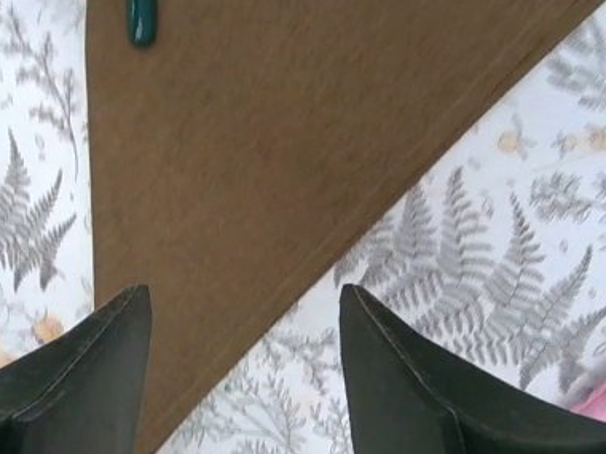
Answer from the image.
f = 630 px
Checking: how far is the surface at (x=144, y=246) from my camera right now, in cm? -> 34.3 centimetres.
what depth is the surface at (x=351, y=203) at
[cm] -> 32.7 centimetres.
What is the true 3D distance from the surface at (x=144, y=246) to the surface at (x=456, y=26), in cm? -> 20.1 centimetres.
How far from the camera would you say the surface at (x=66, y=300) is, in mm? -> 357 millimetres.
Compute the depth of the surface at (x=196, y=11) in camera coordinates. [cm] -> 34.1 centimetres.
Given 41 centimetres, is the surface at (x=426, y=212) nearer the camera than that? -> Yes.
